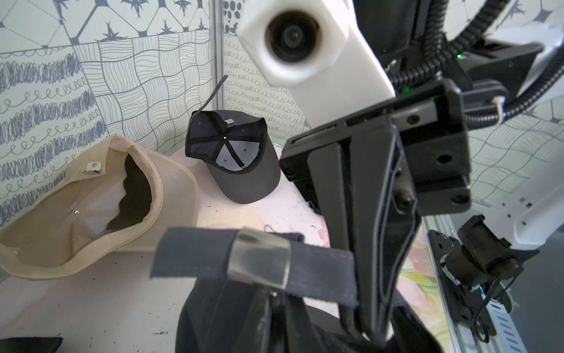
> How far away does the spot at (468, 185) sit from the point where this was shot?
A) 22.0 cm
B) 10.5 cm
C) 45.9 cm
B) 10.5 cm
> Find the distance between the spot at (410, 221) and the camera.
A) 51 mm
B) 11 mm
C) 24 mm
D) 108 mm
D) 108 mm
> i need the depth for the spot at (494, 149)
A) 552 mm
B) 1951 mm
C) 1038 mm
A) 552 mm
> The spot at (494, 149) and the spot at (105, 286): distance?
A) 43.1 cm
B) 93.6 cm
B) 93.6 cm
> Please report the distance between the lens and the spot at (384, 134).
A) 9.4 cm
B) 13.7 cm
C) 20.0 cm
A) 9.4 cm
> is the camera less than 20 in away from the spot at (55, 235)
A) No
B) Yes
B) Yes
